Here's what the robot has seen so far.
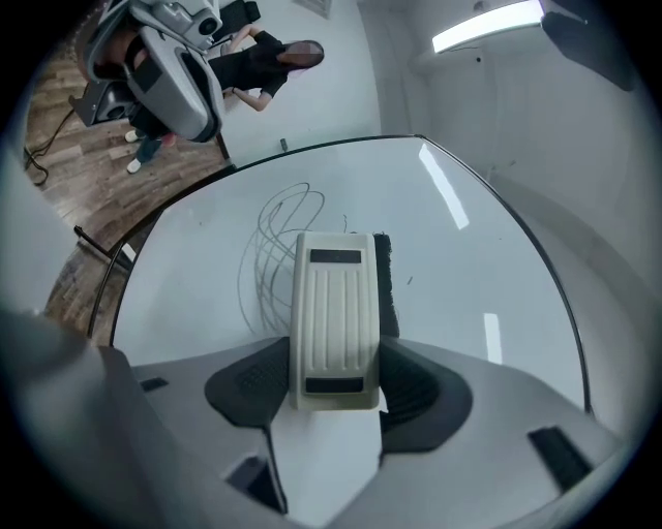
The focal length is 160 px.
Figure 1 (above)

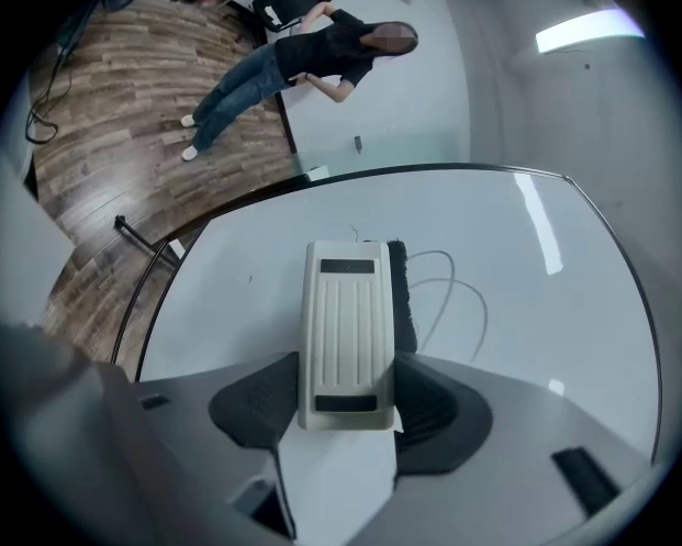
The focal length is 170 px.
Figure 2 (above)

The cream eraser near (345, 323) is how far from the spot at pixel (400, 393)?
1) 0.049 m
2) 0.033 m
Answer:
1
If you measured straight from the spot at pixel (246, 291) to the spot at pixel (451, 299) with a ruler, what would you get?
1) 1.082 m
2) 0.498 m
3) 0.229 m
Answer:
3
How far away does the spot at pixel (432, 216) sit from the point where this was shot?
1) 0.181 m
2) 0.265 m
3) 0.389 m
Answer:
1
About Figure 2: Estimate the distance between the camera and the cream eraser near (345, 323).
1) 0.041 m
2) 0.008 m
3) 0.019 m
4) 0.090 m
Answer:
4
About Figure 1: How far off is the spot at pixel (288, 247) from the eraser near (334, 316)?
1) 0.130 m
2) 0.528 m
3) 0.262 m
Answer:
1
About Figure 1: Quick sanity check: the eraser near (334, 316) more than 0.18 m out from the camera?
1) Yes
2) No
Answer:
2
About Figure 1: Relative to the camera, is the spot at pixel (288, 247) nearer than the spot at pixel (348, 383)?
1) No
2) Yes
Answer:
1
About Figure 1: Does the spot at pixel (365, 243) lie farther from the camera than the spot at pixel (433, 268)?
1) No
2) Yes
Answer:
1
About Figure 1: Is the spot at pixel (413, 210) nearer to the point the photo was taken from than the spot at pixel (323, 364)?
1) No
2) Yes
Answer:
1
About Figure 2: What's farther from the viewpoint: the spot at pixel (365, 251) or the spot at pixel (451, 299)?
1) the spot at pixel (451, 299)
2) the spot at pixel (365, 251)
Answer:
1
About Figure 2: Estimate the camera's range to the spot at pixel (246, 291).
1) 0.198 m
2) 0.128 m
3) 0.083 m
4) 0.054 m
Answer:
1
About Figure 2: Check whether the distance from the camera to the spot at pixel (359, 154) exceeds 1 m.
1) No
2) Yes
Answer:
2
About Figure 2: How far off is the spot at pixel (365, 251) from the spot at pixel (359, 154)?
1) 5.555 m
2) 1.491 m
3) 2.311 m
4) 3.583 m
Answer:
3
